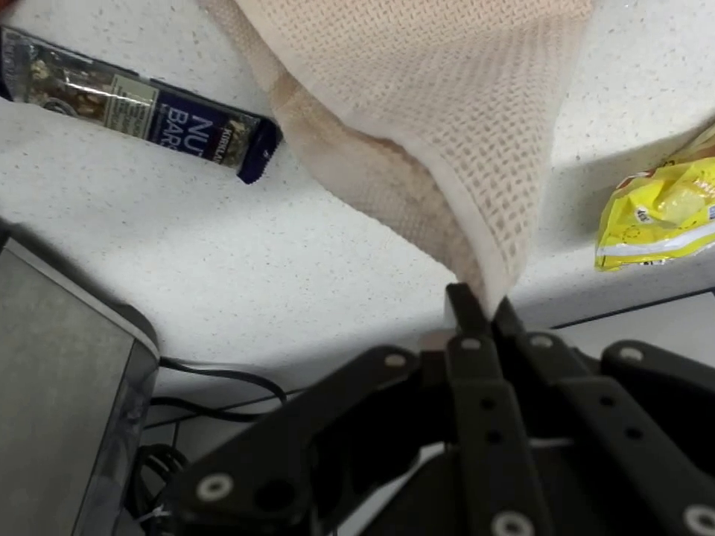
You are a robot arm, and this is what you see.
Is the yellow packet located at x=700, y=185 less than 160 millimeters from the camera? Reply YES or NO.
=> NO
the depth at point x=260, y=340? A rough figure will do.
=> Roughly 541 millimeters
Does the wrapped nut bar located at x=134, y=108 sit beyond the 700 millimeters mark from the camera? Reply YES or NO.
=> NO
